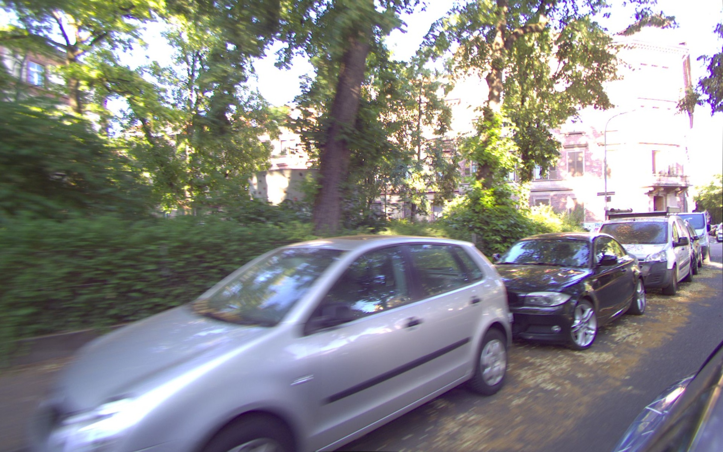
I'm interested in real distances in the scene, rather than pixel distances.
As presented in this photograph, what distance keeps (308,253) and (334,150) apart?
4705 mm

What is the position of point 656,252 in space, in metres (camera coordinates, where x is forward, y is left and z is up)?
(8.06, -6.47, -0.64)

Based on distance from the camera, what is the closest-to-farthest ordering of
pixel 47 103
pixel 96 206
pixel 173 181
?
pixel 47 103 → pixel 96 206 → pixel 173 181

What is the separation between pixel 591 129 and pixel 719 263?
23.1 m

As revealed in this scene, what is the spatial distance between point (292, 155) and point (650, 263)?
7907 millimetres

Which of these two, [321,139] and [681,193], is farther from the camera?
[681,193]

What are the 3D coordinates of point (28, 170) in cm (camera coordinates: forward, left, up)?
(533, 468, 70)

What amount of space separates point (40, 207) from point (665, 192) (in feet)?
139

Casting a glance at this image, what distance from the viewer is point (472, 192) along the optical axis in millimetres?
11400

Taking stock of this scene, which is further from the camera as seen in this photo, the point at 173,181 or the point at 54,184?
the point at 173,181

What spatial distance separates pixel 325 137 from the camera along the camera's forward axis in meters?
7.35

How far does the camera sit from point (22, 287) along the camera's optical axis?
4064mm

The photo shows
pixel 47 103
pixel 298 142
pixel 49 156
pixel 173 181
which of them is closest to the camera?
pixel 47 103

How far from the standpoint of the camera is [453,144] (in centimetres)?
2320

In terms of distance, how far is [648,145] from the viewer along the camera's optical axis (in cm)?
3265

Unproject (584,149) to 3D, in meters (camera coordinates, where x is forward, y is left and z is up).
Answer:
(33.19, -20.29, 6.17)

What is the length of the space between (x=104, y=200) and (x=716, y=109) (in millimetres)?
15941

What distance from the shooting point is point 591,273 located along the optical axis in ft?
16.1

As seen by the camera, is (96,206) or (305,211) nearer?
(96,206)

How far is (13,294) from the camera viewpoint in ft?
13.2

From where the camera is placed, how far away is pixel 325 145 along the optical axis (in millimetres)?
7423

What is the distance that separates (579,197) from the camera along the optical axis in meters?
33.2

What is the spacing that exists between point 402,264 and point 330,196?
2.97 m
